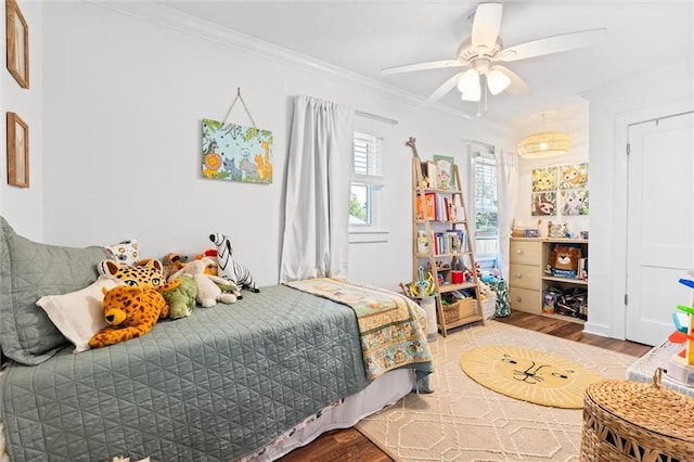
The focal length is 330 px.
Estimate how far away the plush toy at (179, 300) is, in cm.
169.0
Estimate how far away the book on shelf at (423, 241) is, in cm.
349.6
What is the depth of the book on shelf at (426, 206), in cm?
354.1
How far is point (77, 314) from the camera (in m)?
1.272
